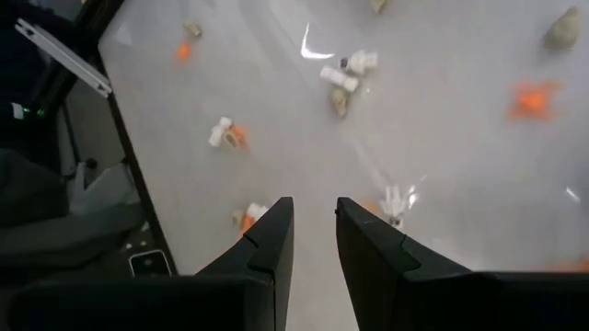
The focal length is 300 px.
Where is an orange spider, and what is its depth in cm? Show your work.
Location: (532, 105)
Edge pixels: (534, 117), (535, 86)
Size in the image = √((535 − 534)² + (117 − 86)²) = 31 px
True size ≈ 2.1 cm
Distance = focal length × true size ÷ size in the image = 300 × 2.1 ÷ 31 = 20.3 cm
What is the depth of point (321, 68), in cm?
28.5
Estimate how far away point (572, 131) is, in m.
0.187
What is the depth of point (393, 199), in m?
0.233
